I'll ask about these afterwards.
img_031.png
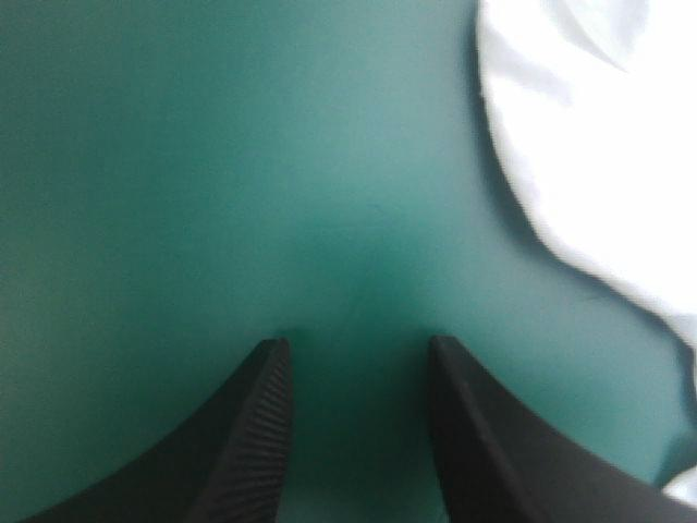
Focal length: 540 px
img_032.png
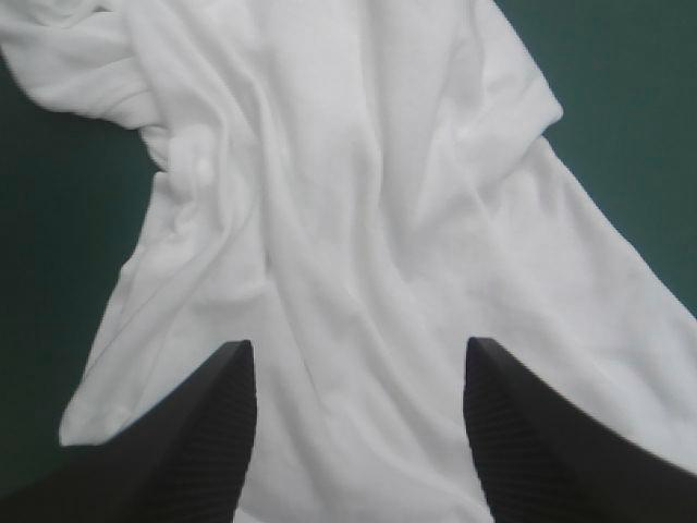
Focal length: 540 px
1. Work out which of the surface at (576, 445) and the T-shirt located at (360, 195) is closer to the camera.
It looks like the surface at (576, 445) is nearer.
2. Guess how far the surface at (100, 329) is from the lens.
26.1 centimeters or so.
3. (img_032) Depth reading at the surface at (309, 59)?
Looks like 26.3 centimeters.
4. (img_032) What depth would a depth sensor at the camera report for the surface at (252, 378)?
12.1 centimeters.
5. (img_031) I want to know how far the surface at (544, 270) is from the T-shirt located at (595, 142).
Looks like 3.0 centimeters.
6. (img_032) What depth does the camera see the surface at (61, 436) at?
Approximately 25.7 centimeters.
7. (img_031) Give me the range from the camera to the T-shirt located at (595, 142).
About 11.7 centimeters from the camera.
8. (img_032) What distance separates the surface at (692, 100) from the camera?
Looks like 26.6 centimeters.
